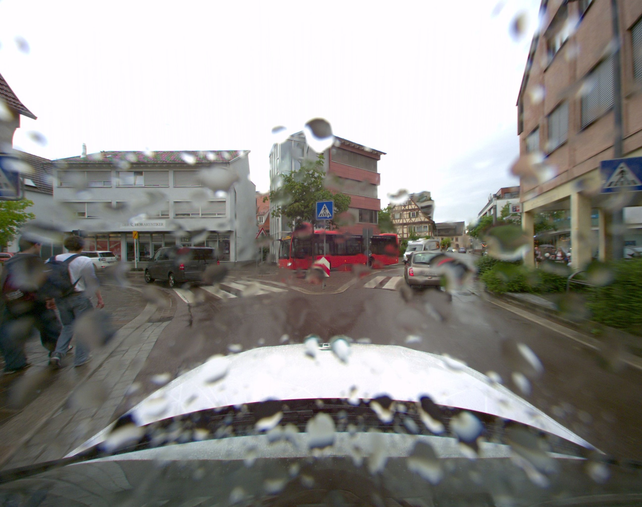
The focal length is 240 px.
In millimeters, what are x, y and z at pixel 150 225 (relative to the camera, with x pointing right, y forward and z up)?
(-15389, 21116, 2284)

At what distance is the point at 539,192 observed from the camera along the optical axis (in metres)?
9.80

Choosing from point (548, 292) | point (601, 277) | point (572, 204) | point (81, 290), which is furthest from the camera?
point (572, 204)

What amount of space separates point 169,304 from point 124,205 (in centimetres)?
1972

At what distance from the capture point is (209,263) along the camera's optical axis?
35.3 feet

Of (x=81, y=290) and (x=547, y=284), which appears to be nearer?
(x=81, y=290)

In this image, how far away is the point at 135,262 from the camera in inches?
870

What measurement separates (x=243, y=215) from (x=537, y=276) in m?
23.5

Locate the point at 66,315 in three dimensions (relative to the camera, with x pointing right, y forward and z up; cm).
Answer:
(-357, 331, -87)

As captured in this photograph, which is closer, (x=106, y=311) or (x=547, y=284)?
(x=106, y=311)

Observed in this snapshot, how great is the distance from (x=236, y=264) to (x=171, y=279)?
11707mm

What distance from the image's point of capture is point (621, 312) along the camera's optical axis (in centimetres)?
367

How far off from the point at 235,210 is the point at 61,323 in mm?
20236

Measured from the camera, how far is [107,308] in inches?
135

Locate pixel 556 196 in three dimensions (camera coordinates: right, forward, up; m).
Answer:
(8.35, 8.68, 1.99)

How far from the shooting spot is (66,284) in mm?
3145

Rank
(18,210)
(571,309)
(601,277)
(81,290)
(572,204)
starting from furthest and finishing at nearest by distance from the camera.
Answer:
(572,204)
(571,309)
(601,277)
(18,210)
(81,290)

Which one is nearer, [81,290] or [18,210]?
[81,290]

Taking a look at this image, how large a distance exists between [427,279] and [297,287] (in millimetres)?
4777

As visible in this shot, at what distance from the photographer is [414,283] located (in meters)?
8.86

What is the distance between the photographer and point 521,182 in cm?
1150

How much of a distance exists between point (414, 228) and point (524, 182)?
1508 inches

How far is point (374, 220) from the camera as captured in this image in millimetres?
28196
